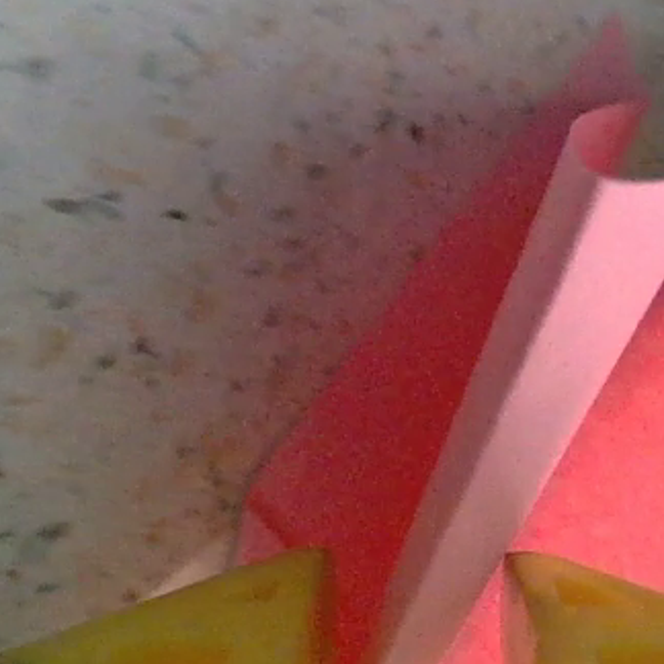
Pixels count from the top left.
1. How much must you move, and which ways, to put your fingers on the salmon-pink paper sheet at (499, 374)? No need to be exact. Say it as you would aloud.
eight millimetres to the right; thirty-one millimetres up; one millimetre back
